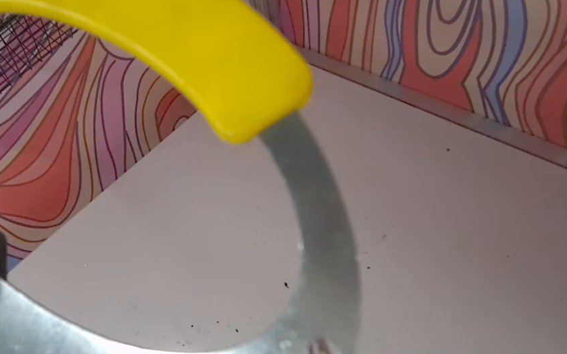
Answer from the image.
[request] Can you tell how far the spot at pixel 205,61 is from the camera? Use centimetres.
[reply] Estimated at 7.8 centimetres.
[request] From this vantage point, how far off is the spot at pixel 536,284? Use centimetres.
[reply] Around 50.5 centimetres.
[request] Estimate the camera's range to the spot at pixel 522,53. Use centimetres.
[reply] Maybe 59.4 centimetres.
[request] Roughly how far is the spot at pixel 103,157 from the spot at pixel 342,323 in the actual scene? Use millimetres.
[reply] About 682 millimetres apart.
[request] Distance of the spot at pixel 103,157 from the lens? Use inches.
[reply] It's about 26.9 inches away.
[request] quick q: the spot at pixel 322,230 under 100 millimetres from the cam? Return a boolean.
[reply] true
